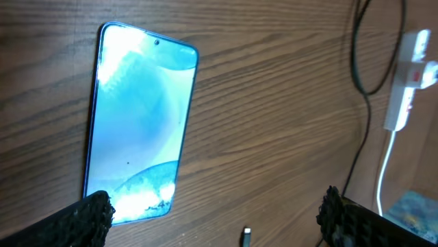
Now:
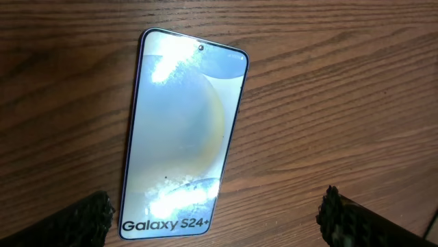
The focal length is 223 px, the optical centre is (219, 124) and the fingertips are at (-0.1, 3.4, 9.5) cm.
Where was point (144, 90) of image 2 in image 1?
[105, 81]
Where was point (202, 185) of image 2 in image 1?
[162, 169]
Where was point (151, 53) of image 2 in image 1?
[110, 46]
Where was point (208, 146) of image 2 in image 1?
[166, 132]
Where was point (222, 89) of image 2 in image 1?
[176, 80]
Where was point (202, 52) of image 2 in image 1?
[158, 46]
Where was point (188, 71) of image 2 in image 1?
[146, 63]
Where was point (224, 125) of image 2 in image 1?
[180, 112]
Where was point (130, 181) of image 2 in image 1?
[92, 171]
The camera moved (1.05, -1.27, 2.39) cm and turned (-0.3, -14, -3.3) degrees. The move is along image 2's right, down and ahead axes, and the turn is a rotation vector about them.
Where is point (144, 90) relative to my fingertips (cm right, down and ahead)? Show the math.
Same point in image 1: (105, 81)
Lens distortion: small
With the camera's turn undone = (105, 81) rotated by (0.3, 14, 3.3) degrees = (169, 79)
Shift in x = 169 - 144 = 25 px
Pixels from centre = 169 - 219 = -50 px
Depth = (focal length * move right - pixels from centre * move ahead) / shift = (223 * 1.05 - (-50) * 2.39) / 25 = (234.15 - (-119.5)) / 25 = 353.65 / 25 = 14.1 cm
Right of the camera = (x - centre x) * depth / focal length = (144 - 219) * 14.1 / 223 = -4.7 cm
Down from the camera = (y - centre y) * depth / focal length = (90 - 124) * 14.1 / 223 = -2.1 cm
Offset = (right, down, depth) - fingertips = (-4.7, -2.1, 14.1) - (-0.1, 3.4, 9.5) = (-4.6, -5.5, 4.6) cm
Is that point where the fingertips would close? no
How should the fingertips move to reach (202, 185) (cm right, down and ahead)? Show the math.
Same point in image 1: (162, 169)
Lens distortion: small
With the camera's turn undone = (162, 169) rotated by (0.3, 14, 3.3) degrees = (215, 165)
Shift in y = 165 - 185 = -20 px
Pixels from centre = 165 - 124 = 41 px
Depth = (focal length * move down - pixels from centre * move ahead) / shift = (223 * (-1.27) - 41 * 2.39) / (-20) = (-283.21 - 97.99) / (-20) = -381.2 / (-20) = 19.1 cm
Right of the camera = (x - centre x) * depth / focal length = (202 - 219) * 19.1 / 223 = -1.5 cm
Down from the camera = (y - centre y) * depth / focal length = (185 - 124) * 19.1 / 223 = 5.2 cm
Offset = (right, down, depth) - fingertips = (-1.5, 5.2, 19.1) - (-0.1, 3.4, 9.5) = (-1.4, 1.8, 9.6) cm
Is that point where the fingertips would close? no
